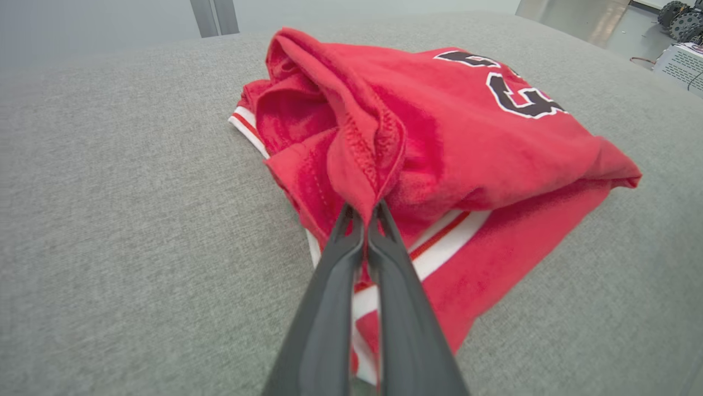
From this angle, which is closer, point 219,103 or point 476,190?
point 476,190

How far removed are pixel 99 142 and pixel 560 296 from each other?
0.274 meters

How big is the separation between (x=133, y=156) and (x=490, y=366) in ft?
0.697

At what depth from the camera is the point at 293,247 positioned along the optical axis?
0.129 meters

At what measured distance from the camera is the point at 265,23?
22.58 inches

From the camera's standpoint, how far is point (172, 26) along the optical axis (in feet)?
1.636

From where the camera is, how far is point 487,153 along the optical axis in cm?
11.7

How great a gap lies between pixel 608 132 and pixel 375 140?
0.252 m

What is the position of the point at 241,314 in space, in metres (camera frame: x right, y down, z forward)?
(-0.044, 0.047, 0.111)

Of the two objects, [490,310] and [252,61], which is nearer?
[490,310]

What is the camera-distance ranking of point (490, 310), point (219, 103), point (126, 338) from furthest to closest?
point (219, 103) → point (490, 310) → point (126, 338)

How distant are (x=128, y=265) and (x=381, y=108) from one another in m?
0.127

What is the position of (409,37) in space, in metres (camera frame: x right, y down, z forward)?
(0.072, -0.198, 0.323)

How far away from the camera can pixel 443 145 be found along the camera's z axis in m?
0.114

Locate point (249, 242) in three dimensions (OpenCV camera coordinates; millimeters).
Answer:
(-48, 21, 128)

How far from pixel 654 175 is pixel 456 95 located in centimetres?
19.0

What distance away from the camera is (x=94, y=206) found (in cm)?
13.2

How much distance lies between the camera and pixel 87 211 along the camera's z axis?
13.0 centimetres

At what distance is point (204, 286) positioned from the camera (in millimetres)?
115

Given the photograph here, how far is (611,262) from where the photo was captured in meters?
0.150

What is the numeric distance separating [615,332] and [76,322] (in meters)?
0.241

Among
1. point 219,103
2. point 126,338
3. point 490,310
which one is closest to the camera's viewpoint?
point 126,338

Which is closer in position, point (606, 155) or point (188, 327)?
point (188, 327)
